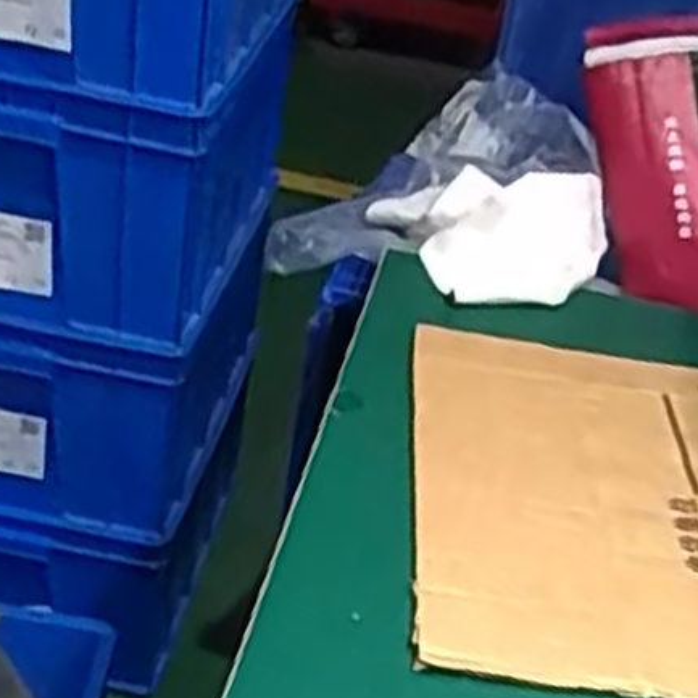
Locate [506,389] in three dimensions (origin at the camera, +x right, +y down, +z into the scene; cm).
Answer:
(11.4, 2.9, 88.6)

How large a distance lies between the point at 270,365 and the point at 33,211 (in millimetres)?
726

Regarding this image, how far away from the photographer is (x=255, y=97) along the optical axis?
5.008 ft

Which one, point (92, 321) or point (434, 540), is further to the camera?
point (92, 321)

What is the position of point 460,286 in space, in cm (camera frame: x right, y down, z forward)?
(9.2, -5.2, 102.1)

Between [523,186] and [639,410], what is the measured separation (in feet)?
0.817

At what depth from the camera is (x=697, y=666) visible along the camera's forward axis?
681mm

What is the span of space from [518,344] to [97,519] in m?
0.749

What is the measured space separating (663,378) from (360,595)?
349 millimetres

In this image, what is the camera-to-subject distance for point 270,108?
1.561m

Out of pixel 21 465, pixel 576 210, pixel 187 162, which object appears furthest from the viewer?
pixel 21 465

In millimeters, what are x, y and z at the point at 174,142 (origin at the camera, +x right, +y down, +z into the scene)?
(-177, -209, 1252)

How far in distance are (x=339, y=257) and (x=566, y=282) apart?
21.7 cm

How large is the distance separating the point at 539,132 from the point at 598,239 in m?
0.322

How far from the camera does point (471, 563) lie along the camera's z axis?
28.99 inches

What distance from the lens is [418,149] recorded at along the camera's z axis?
4.392 feet

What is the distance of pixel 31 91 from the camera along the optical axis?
48.63 inches

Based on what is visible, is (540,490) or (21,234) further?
(21,234)

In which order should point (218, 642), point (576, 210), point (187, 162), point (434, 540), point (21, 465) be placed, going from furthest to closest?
1. point (218, 642)
2. point (21, 465)
3. point (187, 162)
4. point (576, 210)
5. point (434, 540)

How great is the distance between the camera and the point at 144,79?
123.0 centimetres

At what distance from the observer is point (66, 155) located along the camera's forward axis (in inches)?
49.98

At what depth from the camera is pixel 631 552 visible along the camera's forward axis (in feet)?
2.481

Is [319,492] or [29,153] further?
[29,153]
